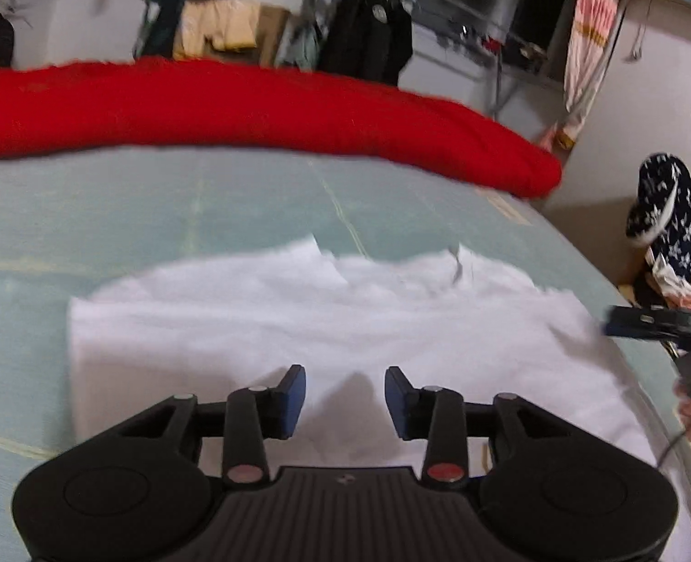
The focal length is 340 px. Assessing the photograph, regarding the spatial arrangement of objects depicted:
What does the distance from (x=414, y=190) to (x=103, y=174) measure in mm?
442

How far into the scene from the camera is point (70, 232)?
0.227m

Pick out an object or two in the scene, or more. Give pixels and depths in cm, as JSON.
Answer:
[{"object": "long red bolster", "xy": [257, 112], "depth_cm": 44.0}, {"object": "pale green bed", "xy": [165, 212], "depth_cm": 28.8}, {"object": "white garment", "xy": [303, 314], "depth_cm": 21.9}]

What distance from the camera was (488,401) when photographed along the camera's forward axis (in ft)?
0.644

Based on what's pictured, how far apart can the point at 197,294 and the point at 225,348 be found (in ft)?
0.162

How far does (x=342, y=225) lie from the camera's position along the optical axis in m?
0.351

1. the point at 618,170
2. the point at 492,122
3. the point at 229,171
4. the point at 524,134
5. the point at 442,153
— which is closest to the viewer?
the point at 229,171

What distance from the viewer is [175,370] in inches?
6.12

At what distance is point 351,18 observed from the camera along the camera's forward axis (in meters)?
1.093

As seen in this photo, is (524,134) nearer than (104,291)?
No

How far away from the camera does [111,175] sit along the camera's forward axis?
321mm

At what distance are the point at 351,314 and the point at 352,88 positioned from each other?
0.537 metres

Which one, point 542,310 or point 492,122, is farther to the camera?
point 492,122

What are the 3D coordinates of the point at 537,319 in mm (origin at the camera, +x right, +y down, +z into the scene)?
(188, 36, 294)

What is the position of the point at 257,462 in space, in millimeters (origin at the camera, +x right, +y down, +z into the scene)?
(-18, 37, 60)

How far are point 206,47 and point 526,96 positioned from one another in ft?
6.254

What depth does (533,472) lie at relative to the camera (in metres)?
0.050

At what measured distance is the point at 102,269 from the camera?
0.208m
